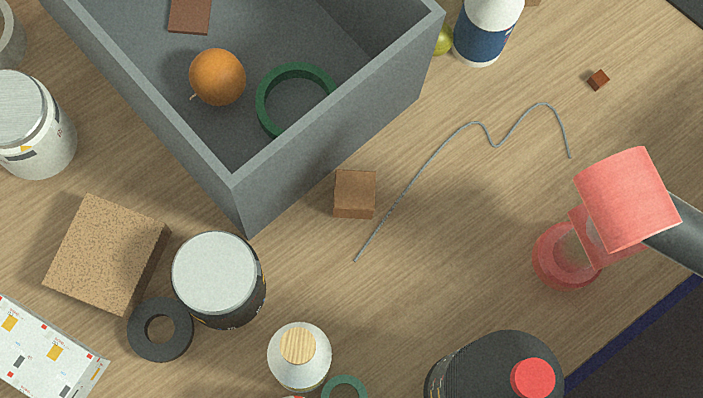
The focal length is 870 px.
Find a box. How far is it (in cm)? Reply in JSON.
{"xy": [108, 256], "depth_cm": 91.0}
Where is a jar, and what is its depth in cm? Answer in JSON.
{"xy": [219, 279], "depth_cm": 83.2}
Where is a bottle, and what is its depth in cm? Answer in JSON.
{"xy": [299, 356], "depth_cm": 71.0}
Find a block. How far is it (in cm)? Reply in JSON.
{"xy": [354, 194], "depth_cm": 94.0}
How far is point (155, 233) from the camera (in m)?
0.918
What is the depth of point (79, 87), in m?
1.004
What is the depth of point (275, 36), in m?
1.028
